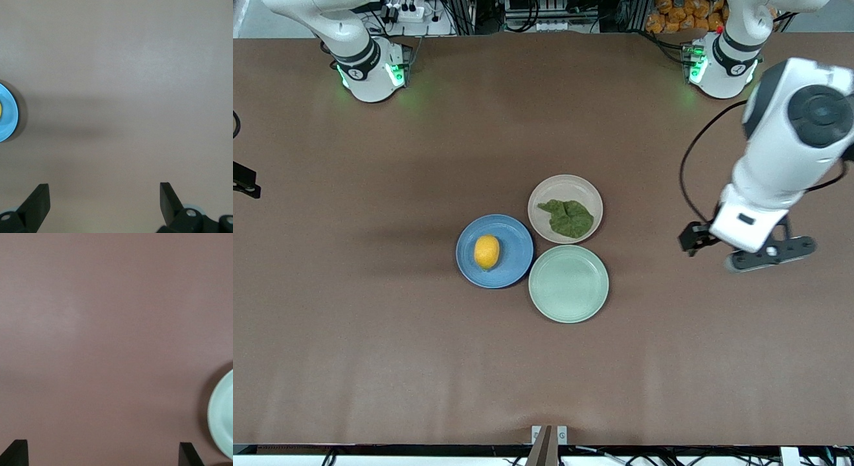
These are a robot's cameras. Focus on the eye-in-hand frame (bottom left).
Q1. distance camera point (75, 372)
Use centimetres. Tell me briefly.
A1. The distance between the lens and point (75, 372) is 48.2 cm.

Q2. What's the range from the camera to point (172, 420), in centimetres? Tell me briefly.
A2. Point (172, 420) has a depth from the camera of 47.7 cm.

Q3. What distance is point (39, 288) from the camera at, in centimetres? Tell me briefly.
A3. Along the camera's viewing axis, point (39, 288) is 48.2 cm out.

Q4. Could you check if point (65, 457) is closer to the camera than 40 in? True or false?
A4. True

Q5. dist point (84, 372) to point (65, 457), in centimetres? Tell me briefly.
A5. Point (84, 372) and point (65, 457) are 16.7 cm apart.

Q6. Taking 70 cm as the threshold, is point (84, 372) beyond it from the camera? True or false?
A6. False

